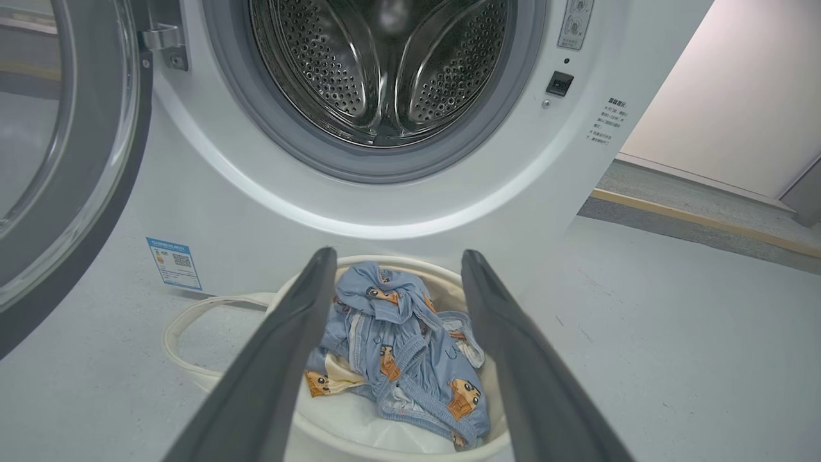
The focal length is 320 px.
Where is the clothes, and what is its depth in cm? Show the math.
Pixel: (397, 341)
Opposite edges: (390, 418), (432, 305)
Size in pixels = √((432 - 390)² + (418 - 305)²) = 121 px
Actual size ≈ 13.8 cm
Distance = focal length · actual size / size in pixels = 320 · 13.8 / 121 = 36.5 cm
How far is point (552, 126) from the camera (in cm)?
35.5
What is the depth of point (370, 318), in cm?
37.9
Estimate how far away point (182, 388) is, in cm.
44.8
